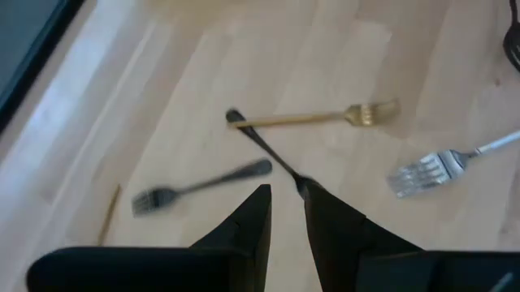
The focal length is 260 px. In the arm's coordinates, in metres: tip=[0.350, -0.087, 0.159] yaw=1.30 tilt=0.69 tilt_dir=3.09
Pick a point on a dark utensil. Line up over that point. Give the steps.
Dark utensil: at (268, 150)
Where the gripper would land: (302, 218)
Gap right in the image ≈ -0.033 m
Gap up in the image ≈ 0.075 m
Image right, in the arm's axes = (cos(yaw), sin(yaw)) = (cos(1.30), sin(1.30)) = (0.267, 0.964)
Image up, in the arm's axes = (-sin(yaw), cos(yaw)) = (-0.964, 0.267)
Move = gap right × image right + gap up × image up = -0.033 × (0.267, 0.964) + 0.075 × (-0.964, 0.267) = (-0.081, -0.012) m
Target = tip + move = (0.350, -0.087) + (-0.081, -0.012) = (0.269, -0.099) m
Length of the move = √((-0.081)² + (-0.012)²) = 0.082 m
Lined up already (within 0.02 m)? 0.082 ≥ 0.02, so no
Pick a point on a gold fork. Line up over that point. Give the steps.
Gold fork: at (325, 118)
Where the gripper would land: (302, 218)
Gap right in the image ≈ 0.031 m
Gap up in the image ≈ 0.107 m
Image right, in the arm's axes = (cos(yaw), sin(yaw)) = (cos(1.30), sin(1.30)) = (0.267, 0.964)
Image up, in the arm's axes = (-sin(yaw), cos(yaw)) = (-0.964, 0.267)
Move = gap right × image right + gap up × image up = 0.031 × (0.267, 0.964) + 0.107 × (-0.964, 0.267) = (-0.095, 0.058) m
Target = tip + move = (0.350, -0.087) + (-0.095, 0.058) = (0.255, -0.029) m
Length of the move = √((-0.095)² + 0.058²) = 0.111 m
Lined up already (within 0.02 m)? 0.111 ≥ 0.02, so no
